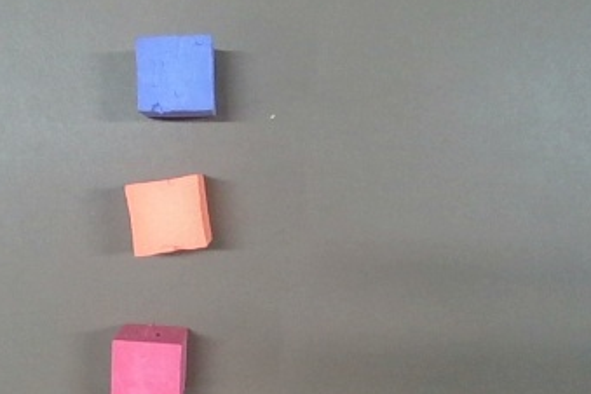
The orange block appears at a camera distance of 55.6 cm.
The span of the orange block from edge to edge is 6.3 cm.
